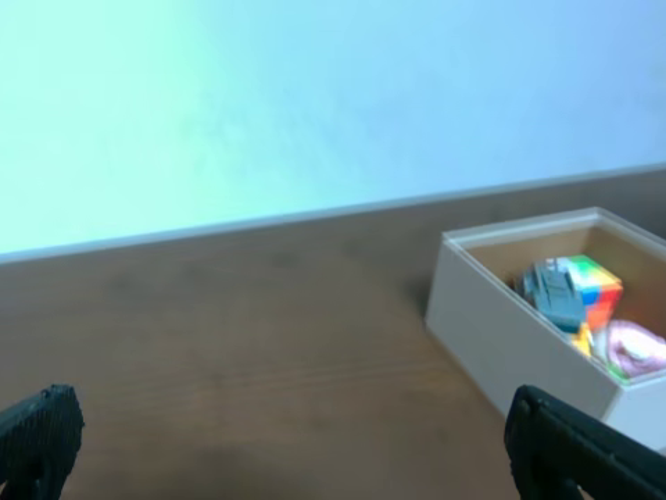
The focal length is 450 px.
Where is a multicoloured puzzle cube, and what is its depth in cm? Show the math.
Location: (598, 285)
Edges: (574, 256), (611, 314)
Size in pixels = sqrt((611 - 574)^2 + (314 - 256)^2) = 69 px
Actual size ≈ 6.6 cm
Depth = focal length * actual size / size in pixels = 450 * 6.6 / 69 = 43.0 cm
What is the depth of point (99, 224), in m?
0.564
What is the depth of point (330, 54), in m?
0.543
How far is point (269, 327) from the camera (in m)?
0.457
